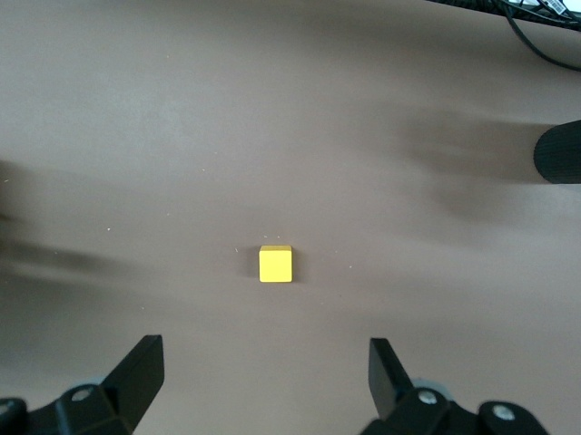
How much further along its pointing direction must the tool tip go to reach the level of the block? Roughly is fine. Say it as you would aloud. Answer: Three hundred seventy-three millimetres.
